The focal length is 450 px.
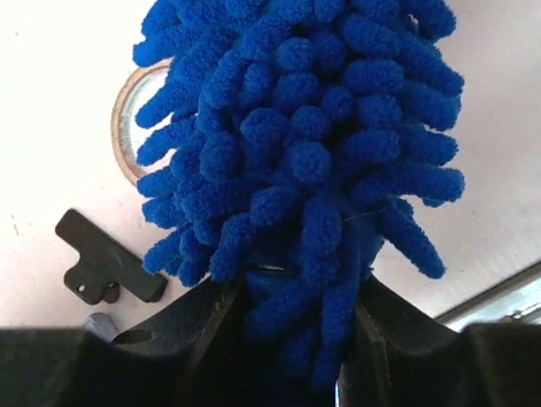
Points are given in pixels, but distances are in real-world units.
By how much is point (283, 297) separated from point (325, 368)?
1.9 centimetres

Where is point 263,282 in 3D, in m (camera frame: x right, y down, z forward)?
(-0.002, 0.019, 0.108)

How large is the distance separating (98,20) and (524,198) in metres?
0.303

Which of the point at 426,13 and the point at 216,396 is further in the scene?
the point at 426,13

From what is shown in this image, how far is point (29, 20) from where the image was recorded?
360 mm

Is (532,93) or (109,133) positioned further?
(109,133)

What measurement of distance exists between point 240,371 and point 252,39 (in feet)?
0.243

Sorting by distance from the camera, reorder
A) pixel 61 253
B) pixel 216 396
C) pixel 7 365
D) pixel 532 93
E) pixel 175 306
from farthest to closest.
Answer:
pixel 61 253 > pixel 532 93 > pixel 175 306 > pixel 216 396 > pixel 7 365

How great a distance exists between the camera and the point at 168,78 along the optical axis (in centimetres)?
11.6

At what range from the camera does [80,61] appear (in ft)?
1.109

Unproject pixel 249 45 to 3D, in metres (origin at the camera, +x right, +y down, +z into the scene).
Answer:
(-0.005, -0.035, 0.101)

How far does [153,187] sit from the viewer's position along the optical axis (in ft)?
0.394

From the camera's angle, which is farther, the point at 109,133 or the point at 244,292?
the point at 109,133

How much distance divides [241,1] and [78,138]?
277 millimetres

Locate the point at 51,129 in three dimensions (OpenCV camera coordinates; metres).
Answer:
(-0.168, -0.057, 0.355)

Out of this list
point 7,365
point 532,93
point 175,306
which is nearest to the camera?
point 7,365

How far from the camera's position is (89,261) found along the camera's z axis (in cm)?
32.7

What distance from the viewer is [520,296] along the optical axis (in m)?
0.218

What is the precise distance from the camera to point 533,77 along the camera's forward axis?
0.210m

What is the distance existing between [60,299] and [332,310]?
0.319 metres

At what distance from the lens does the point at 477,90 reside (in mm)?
221

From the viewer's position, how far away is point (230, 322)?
8.8 centimetres
